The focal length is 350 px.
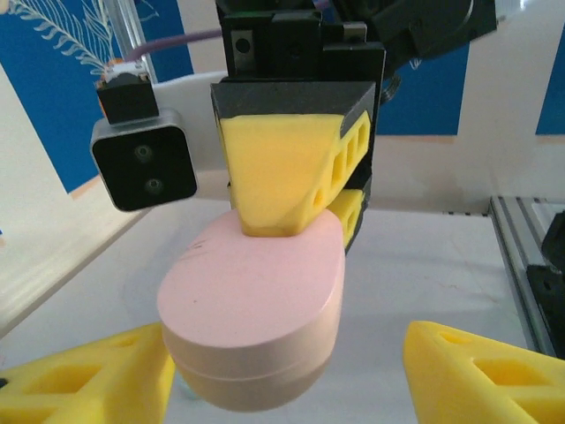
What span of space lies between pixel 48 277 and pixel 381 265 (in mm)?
570

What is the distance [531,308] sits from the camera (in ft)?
1.447

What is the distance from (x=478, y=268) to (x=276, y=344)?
0.548 m

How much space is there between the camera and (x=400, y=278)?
1.705 ft

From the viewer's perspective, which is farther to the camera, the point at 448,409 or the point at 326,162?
the point at 326,162

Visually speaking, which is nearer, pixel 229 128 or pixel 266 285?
pixel 266 285

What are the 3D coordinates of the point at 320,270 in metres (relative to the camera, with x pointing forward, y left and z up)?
(0.075, -0.008, -0.013)

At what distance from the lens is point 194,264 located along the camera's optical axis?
3.12 inches

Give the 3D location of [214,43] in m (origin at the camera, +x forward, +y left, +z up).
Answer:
(0.696, 0.138, 0.336)

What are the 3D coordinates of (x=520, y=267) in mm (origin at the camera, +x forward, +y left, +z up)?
(508, -350, -84)

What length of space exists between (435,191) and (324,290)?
71.3 cm

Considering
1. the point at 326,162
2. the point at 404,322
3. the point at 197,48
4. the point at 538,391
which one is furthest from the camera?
the point at 197,48

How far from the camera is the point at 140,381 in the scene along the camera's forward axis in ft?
0.235

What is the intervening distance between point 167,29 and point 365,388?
73.5cm

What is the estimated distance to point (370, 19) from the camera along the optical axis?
184 mm

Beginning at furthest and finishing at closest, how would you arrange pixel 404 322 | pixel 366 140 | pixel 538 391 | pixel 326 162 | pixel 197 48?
pixel 197 48 → pixel 404 322 → pixel 366 140 → pixel 326 162 → pixel 538 391

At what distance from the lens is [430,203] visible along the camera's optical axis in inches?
28.70

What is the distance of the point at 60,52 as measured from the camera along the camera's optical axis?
0.601m

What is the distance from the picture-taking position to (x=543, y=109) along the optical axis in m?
0.577

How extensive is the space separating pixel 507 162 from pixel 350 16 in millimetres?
589

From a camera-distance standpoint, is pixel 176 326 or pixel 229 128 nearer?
pixel 176 326

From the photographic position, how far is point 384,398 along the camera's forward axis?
371mm

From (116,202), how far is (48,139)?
54.8 centimetres
